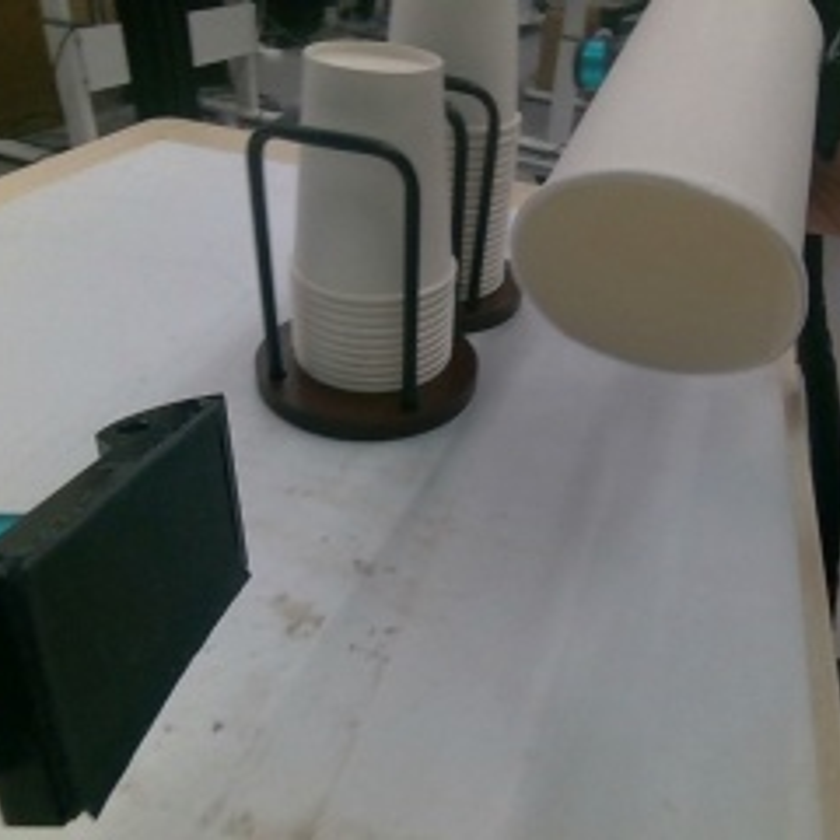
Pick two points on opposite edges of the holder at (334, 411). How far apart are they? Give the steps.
Real size ≈ 12.7 cm
Edges: (354, 134), (369, 438)
Apparent size = √((369 − 354)² + (438 − 134)²) = 304 px
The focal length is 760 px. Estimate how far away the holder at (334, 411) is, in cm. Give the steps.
Distance = focal length × real size / apparent size = 760 × 12.7 / 304 = 31.8 cm
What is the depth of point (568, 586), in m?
0.29
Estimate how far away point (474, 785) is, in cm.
22.0
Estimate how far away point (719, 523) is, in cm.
32.5
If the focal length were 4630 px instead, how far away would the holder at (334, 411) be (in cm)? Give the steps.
Distance = focal length × real size / apparent size = 4630 × 12.7 / 304 = 193.4 cm
